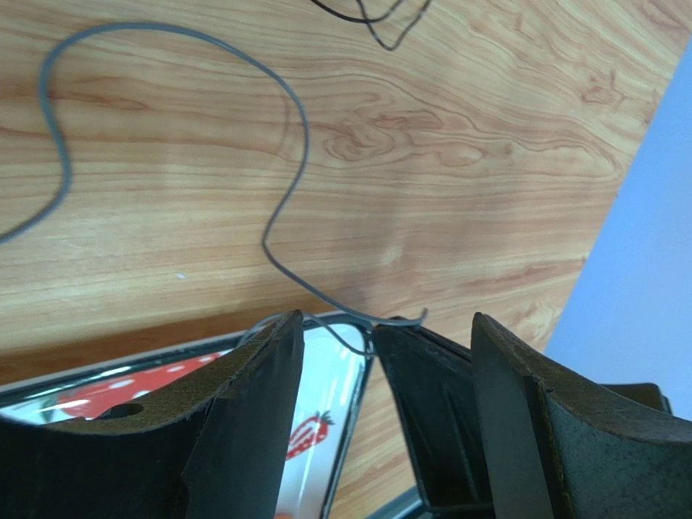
> How much farther forward along the approach axis is the white strawberry-printed tray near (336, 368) than the fingertips? (Unit: cm)
About 5.8 cm, forward only.
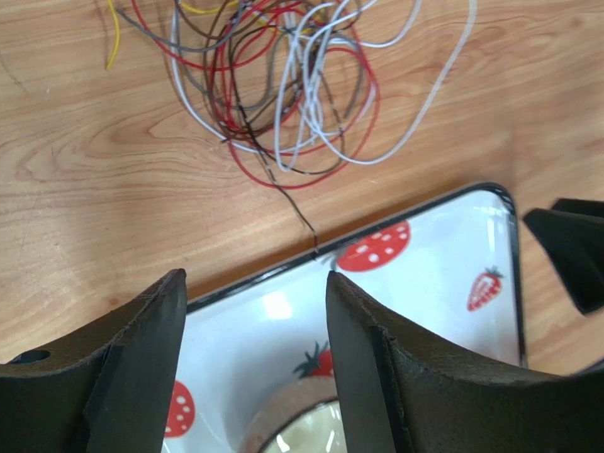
> How much farther forward along the approach axis is the white tray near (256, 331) than the fingertips? (Unit: cm)
About 5.4 cm, forward only.
